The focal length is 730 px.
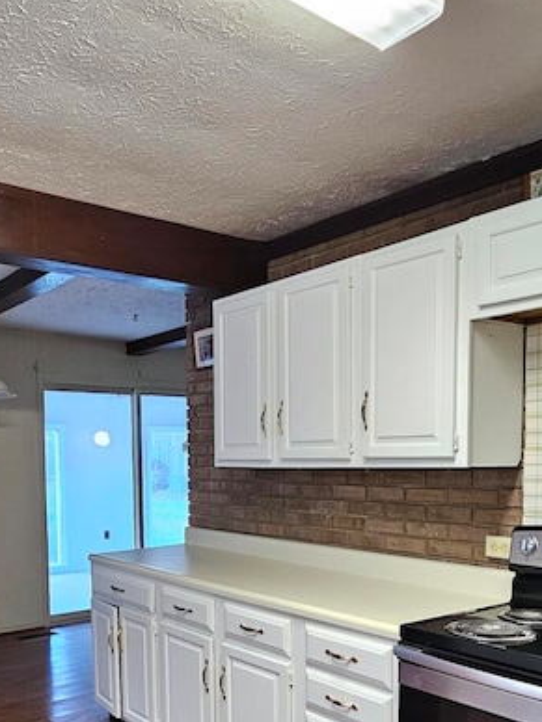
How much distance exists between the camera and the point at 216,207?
3.25 metres

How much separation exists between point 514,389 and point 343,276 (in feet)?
2.59

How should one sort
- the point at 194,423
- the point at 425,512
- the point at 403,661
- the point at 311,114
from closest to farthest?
1. the point at 403,661
2. the point at 311,114
3. the point at 425,512
4. the point at 194,423

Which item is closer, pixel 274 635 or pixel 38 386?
pixel 274 635

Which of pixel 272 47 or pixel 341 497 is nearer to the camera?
pixel 272 47

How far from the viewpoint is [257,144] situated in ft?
8.57

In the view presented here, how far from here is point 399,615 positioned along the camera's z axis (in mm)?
2242

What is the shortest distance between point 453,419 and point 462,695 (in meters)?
0.96

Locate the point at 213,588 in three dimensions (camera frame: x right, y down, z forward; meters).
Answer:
(-0.23, 0.91, 2.75)

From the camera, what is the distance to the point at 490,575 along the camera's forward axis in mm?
2552

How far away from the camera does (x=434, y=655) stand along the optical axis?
74.9 inches

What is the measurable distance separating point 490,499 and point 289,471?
1141 mm

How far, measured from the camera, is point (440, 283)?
8.42ft

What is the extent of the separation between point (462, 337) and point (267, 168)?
956 mm

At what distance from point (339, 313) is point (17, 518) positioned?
4.04 m

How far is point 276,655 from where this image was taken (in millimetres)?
2464

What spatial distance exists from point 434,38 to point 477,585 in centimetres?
174

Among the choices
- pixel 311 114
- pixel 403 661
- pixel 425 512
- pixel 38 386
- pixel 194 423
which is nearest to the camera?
pixel 403 661

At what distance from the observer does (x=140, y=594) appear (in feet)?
10.5

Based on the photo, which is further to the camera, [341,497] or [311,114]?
[341,497]

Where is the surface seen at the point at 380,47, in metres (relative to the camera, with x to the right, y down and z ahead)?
(0.25, -0.71, 1.91)

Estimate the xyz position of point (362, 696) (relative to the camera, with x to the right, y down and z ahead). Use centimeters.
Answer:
(29, 106, 214)

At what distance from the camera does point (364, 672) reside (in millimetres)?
2148
